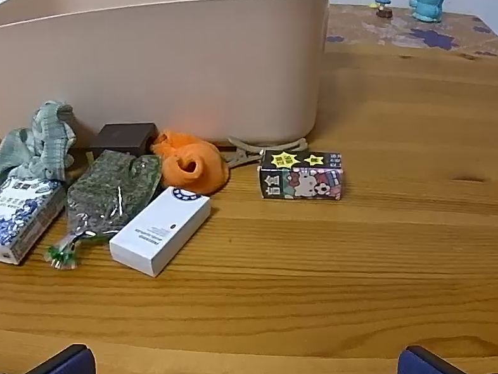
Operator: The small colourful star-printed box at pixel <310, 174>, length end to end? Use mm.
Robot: I'd put the small colourful star-printed box at pixel <310, 174> at 52mm.
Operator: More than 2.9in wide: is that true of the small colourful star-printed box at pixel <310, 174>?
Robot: no
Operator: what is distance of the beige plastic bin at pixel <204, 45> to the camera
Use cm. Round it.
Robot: Around 28cm.
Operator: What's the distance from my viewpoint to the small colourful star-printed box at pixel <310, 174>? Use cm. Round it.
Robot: I'd estimate 29cm.
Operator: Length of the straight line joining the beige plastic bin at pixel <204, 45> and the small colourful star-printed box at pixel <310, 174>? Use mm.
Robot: About 106mm apart.
